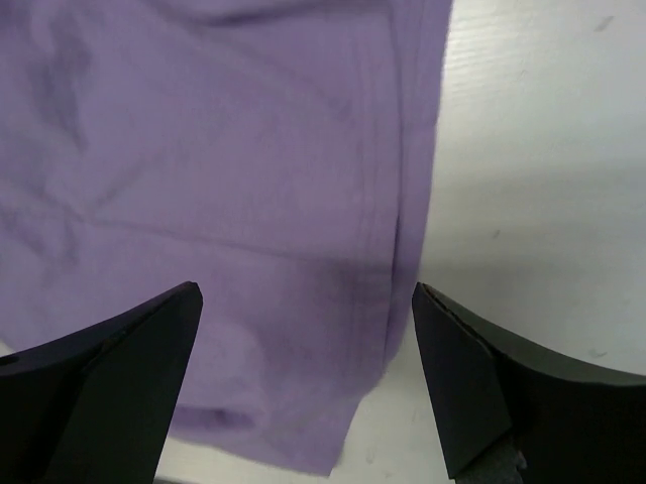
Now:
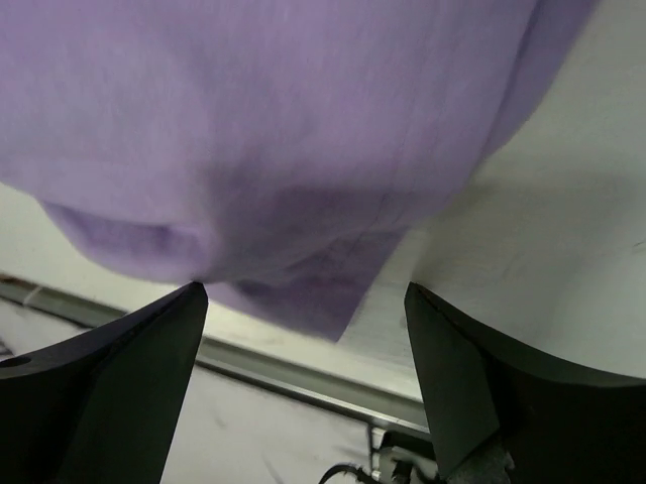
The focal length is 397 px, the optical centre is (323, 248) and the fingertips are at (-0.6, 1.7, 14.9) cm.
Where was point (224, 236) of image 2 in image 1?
[272, 411]
